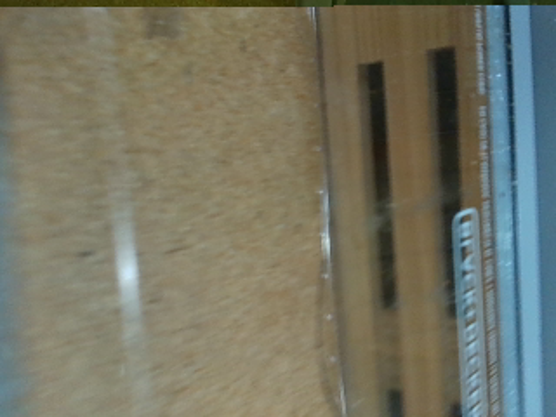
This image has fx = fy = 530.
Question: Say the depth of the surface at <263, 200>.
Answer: Approx. 16.9 centimetres

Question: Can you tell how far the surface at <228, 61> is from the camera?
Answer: Approx. 15.6 centimetres

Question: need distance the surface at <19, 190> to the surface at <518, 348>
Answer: Approx. 14.2 centimetres

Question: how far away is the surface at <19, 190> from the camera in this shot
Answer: Approx. 10.9 centimetres

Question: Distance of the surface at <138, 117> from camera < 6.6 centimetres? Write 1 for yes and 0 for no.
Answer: 0

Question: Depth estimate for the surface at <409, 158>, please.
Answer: Approx. 18.3 centimetres

